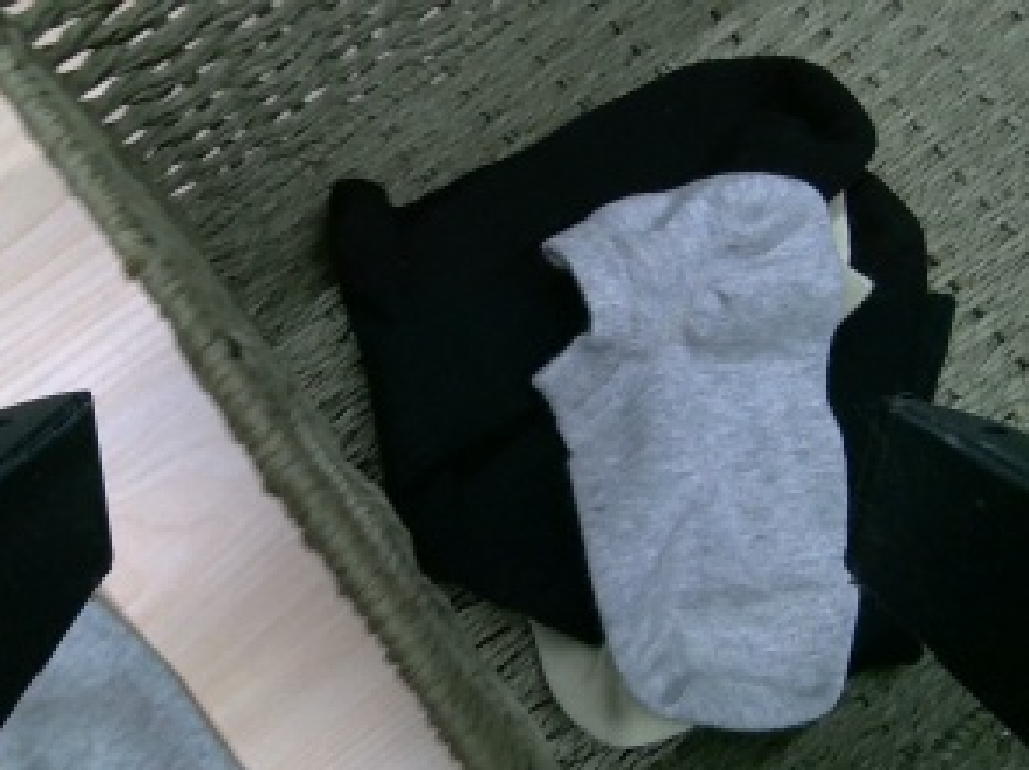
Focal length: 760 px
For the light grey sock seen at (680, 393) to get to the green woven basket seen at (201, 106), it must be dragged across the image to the left.
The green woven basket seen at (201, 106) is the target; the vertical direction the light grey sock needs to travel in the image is up.
